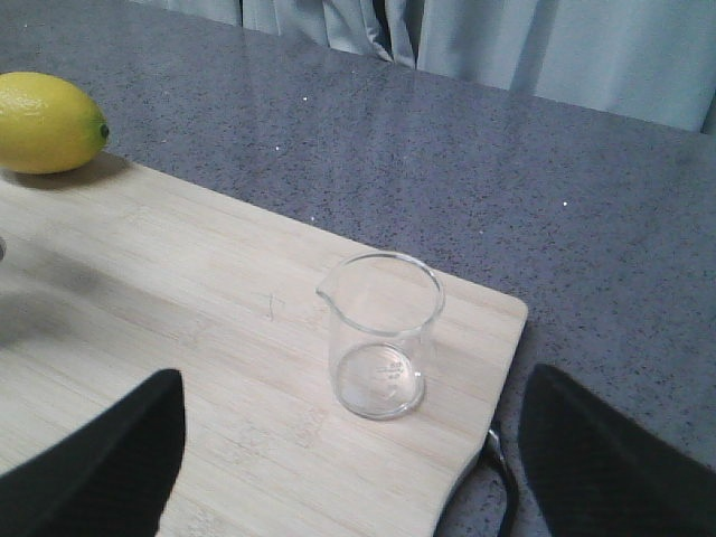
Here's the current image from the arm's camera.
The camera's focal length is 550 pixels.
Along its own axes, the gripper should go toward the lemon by 19 cm left and 3 cm up.
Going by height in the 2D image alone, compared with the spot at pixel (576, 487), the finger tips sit higher.
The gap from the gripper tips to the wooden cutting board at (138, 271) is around 23 cm.
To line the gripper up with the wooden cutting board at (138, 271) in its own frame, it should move 12 cm left and 5 cm down.
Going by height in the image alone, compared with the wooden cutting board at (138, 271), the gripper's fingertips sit lower.
